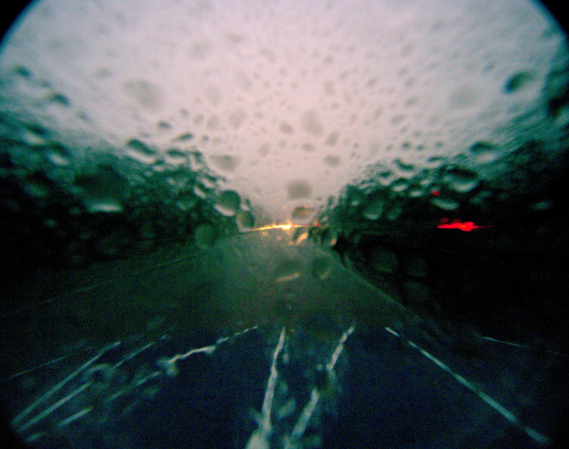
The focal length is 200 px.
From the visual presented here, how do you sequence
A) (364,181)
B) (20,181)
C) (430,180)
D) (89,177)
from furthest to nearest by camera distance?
(430,180) > (364,181) > (89,177) > (20,181)

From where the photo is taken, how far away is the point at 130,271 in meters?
8.12

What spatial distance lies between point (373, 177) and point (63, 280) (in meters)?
76.6

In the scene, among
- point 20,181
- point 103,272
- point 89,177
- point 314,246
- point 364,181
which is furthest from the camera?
point 364,181

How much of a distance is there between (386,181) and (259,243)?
63.3m

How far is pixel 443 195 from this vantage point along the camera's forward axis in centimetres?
3814

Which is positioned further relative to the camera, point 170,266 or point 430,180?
point 430,180

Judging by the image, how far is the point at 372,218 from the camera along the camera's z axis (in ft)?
240

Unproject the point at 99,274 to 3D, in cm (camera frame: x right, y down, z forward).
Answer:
(-715, 184, 770)

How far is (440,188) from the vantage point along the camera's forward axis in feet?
134

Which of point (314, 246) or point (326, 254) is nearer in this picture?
point (326, 254)

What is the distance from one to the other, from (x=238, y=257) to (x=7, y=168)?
98.2 feet

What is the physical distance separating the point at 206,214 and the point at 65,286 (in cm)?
4473

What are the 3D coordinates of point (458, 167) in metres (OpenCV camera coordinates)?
(37.63, -12.88, 43.48)

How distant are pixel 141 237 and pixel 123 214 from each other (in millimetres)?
20371

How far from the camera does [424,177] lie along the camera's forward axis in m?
64.1

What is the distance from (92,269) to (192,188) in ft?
158

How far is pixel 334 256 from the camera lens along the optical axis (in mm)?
10191

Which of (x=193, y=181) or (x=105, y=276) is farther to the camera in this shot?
(x=193, y=181)

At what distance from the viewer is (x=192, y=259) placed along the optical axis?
34.3 feet

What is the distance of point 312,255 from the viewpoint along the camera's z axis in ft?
33.6

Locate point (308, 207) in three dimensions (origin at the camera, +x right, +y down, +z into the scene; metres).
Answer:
(0.94, -0.77, 8.14)

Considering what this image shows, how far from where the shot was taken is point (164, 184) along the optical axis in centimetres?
5345
